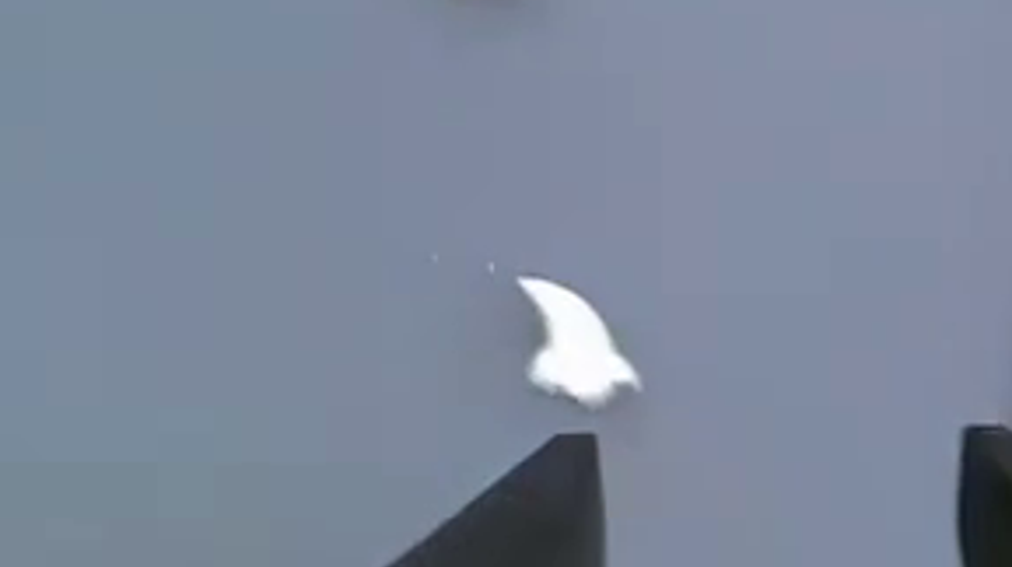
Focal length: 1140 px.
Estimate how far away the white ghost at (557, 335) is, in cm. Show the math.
True span ≈ 3.8 cm
Endpoints: (520, 277), (601, 404)
Apparent span = √((601 - 520)² + (404 - 277)²) = 151 px
Distance = focal length × true span / apparent span = 1140 × 3.8 / 151 = 28.7 cm
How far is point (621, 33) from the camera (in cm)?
30.4
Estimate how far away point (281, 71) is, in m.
0.285
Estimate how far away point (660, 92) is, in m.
0.303
